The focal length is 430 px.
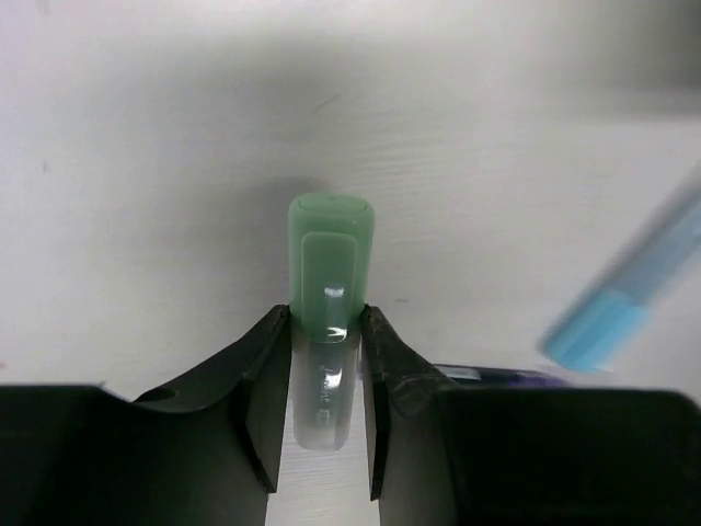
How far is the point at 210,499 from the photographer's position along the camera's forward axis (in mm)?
67

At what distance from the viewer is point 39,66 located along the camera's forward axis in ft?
0.44

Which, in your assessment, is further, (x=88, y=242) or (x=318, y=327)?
(x=88, y=242)

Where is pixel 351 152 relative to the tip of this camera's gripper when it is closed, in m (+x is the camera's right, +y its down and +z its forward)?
(0.009, -0.059, 0.009)

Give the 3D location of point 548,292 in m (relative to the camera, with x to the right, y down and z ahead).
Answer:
(0.097, 0.012, 0.201)

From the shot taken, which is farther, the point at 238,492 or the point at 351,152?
the point at 351,152

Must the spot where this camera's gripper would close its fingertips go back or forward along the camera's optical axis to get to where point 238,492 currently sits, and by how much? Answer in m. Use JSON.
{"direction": "back", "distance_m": 0.073}

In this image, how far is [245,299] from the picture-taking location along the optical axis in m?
0.18

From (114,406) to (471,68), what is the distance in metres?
0.15

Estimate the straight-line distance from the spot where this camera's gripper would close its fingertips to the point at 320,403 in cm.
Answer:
3.8

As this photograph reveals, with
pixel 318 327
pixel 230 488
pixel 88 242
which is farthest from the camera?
pixel 88 242

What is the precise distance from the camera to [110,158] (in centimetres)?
15.0

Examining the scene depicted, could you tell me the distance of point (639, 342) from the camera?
0.23m

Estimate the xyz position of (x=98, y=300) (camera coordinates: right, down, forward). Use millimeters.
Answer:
(-102, 14, 178)

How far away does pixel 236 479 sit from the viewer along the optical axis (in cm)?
7.5

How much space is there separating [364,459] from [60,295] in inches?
7.05

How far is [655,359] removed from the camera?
23.3 centimetres

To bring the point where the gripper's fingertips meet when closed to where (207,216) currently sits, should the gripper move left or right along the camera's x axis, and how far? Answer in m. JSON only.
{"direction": "left", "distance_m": 0.046}

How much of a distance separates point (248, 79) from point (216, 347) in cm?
11.6

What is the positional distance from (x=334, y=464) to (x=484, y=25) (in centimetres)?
22.7

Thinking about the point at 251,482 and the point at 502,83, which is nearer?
the point at 251,482

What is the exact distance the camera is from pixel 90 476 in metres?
0.04

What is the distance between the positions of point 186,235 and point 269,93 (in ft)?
0.21

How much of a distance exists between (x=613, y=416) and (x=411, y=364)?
6.0cm

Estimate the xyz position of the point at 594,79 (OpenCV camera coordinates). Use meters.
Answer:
(0.091, -0.068, 0.154)

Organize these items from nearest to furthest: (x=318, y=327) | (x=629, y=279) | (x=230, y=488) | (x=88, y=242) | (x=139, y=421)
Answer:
(x=139, y=421) → (x=230, y=488) → (x=318, y=327) → (x=88, y=242) → (x=629, y=279)

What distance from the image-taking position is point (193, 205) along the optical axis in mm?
162
